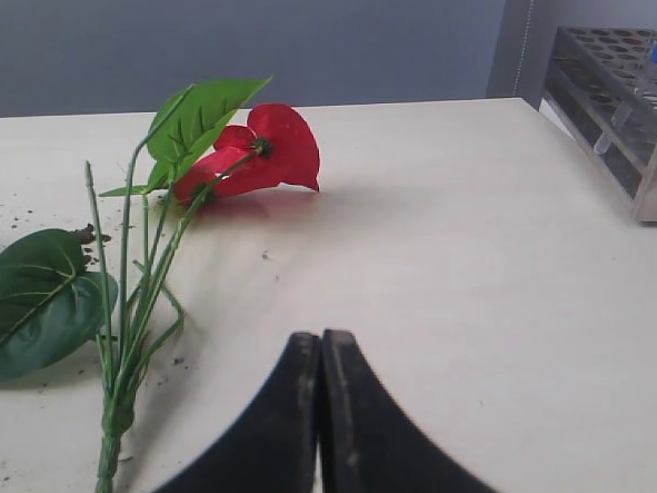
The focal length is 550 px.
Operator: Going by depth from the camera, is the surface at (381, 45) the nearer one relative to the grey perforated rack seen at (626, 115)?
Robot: No
